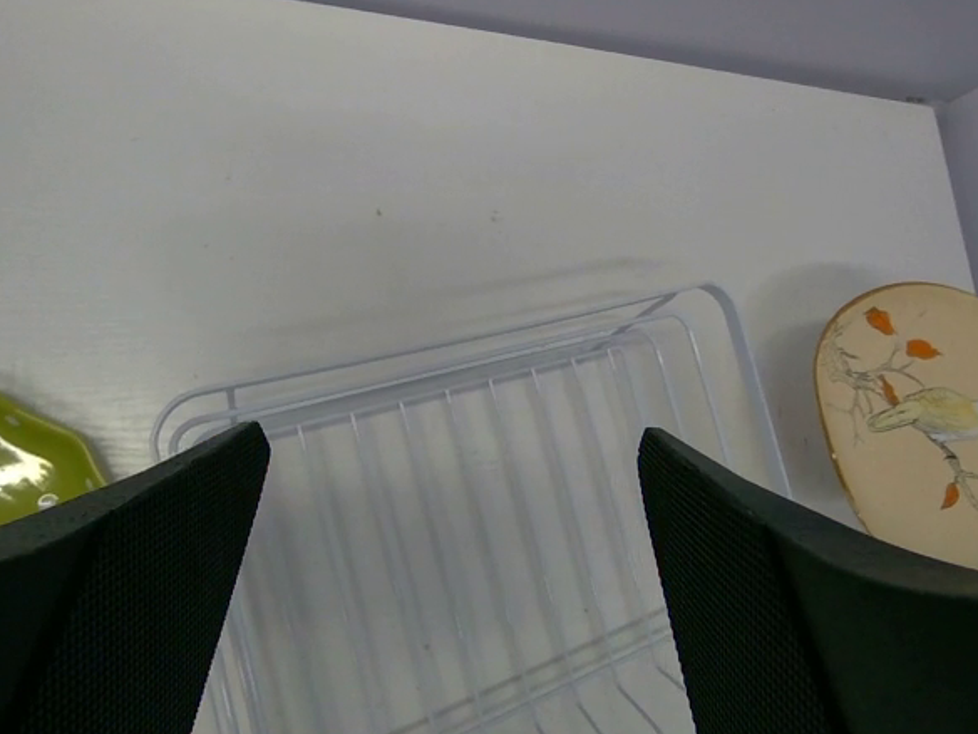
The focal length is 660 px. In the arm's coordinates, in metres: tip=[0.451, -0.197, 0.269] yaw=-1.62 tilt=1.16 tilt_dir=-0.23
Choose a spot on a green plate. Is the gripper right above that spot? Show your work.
Green plate: pixel (14, 463)
Spot straight below the gripper: (298, 485)
Offset right in the image ≈ -0.138 m
Offset up in the image ≈ 0.005 m
Image right, in the arm's axes = (cos(yaw), sin(yaw)) = (cos(-1.62), sin(-1.62)) = (-0.049, -0.999)
Image up, in the arm's axes = (-sin(yaw), cos(yaw)) = (0.999, -0.049)
Move = offset right × image right + offset up × image up = -0.138 × (-0.049, -0.999) + 0.005 × (0.999, -0.049) = (0.012, 0.138) m
New position = tip + move = (0.451, -0.197) + (0.012, 0.138) = (0.463, -0.059) m
Length of the move = √(0.012² + 0.138²) = 0.139 m
Lined up (within 0.02 m)? 0.139 ≥ 0.02, so no
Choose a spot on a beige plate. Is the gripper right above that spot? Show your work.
Beige plate: pixel (915, 357)
Spot straight below the gripper: (298, 485)
Offset right in the image ≈ 0.390 m
Offset up in the image ≈ 0.093 m
Image right, in the arm's axes = (cos(yaw), sin(yaw)) = (cos(-1.62), sin(-1.62)) = (-0.049, -0.999)
Image up, in the arm's axes = (-sin(yaw), cos(yaw)) = (0.999, -0.049)
Move = offset right × image right + offset up × image up = 0.390 × (-0.049, -0.999) + 0.093 × (0.999, -0.049) = (0.074, -0.394) m
New position = tip + move = (0.451, -0.197) + (0.074, -0.394) = (0.525, -0.591) m
Length of the move = √(0.074² + (-0.394)²) = 0.401 m
Lined up (within 0.02 m)? 0.401 ≥ 0.02, so no
